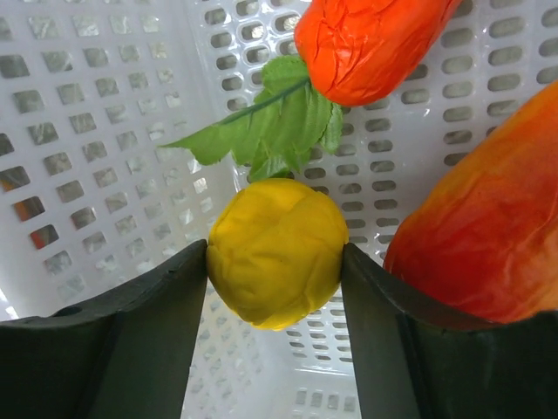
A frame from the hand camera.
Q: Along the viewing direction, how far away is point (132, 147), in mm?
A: approx. 137 millimeters
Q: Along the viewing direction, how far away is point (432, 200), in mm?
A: approx. 125 millimeters
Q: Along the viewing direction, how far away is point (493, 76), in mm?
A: approx. 128 millimeters
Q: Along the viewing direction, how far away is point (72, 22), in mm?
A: approx. 114 millimeters
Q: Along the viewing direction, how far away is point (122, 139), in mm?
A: approx. 133 millimeters
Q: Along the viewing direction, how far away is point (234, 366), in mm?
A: approx. 197 millimeters
